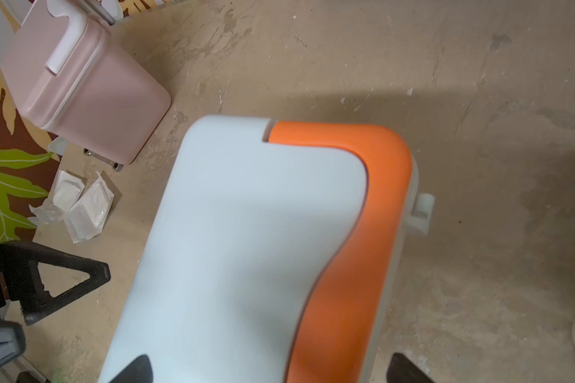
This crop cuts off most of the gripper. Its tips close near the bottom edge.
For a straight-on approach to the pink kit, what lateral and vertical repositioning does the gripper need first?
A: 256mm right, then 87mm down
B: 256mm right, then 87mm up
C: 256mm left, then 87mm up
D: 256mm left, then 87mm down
C
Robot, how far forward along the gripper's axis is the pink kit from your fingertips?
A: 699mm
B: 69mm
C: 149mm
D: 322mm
D
